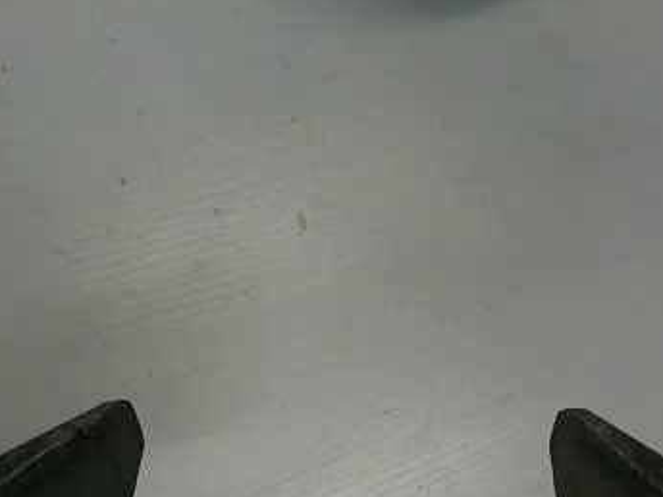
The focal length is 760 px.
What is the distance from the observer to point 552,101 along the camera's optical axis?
0.351 m

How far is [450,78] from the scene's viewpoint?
0.338 metres

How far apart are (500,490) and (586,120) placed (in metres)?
0.175

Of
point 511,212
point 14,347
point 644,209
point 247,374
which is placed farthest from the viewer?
point 644,209

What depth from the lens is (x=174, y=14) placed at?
307mm

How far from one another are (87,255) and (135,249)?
0.017 metres

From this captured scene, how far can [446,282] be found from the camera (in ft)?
1.056

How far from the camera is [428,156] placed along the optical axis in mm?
329

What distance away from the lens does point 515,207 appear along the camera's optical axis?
0.337 meters

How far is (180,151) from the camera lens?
298 mm

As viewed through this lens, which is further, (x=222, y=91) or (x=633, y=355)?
(x=633, y=355)

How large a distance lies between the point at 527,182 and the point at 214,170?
13.9cm

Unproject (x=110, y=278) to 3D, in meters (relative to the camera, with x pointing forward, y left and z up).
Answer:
(0.283, 0.081, -0.012)

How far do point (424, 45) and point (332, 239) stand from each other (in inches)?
3.80

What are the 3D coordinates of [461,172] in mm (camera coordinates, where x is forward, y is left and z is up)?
(332, -57, 32)

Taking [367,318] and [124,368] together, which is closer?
[124,368]

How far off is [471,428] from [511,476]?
0.029 meters

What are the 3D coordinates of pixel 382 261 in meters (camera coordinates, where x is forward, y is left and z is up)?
(0.315, -0.021, -0.006)

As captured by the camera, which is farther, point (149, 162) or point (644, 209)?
point (644, 209)

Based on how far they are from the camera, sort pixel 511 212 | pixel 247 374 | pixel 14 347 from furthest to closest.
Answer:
pixel 511 212 → pixel 247 374 → pixel 14 347

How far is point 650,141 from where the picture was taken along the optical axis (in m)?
0.365

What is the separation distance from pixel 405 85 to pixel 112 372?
169 mm

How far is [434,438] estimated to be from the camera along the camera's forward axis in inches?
12.18
